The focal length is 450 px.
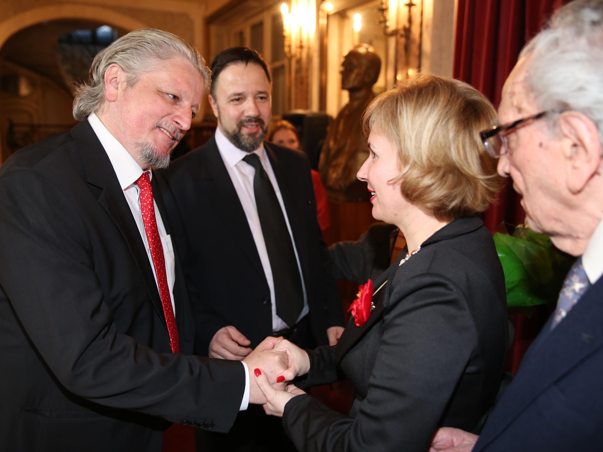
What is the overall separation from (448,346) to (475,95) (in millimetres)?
621

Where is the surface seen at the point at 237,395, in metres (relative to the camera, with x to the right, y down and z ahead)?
(-0.19, 0.49, 1.29)

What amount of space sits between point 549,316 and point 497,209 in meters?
0.66

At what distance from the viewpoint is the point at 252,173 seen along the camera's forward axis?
7.37 feet

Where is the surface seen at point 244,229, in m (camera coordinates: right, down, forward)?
(-0.26, 0.02, 2.01)

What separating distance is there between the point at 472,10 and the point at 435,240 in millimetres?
2432

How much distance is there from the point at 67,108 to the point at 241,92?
1871 centimetres

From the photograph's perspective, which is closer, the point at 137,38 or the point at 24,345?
the point at 24,345

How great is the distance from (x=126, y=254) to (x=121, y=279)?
0.07m

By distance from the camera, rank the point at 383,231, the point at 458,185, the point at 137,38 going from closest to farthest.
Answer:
the point at 458,185 → the point at 137,38 → the point at 383,231

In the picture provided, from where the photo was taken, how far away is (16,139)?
14.7 m

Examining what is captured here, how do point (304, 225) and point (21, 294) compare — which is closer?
point (21, 294)

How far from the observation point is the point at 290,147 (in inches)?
156

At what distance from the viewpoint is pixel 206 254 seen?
2.01m

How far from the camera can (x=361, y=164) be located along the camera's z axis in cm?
388

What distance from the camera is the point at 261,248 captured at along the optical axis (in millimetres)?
2073

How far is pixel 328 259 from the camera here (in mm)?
2337

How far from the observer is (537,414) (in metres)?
0.82

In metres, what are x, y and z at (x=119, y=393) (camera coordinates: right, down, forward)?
(-0.48, 0.44, 1.17)

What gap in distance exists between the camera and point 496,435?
87cm

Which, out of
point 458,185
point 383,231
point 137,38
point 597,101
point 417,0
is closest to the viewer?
point 597,101

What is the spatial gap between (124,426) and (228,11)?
28.0ft

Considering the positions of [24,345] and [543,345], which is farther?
[24,345]
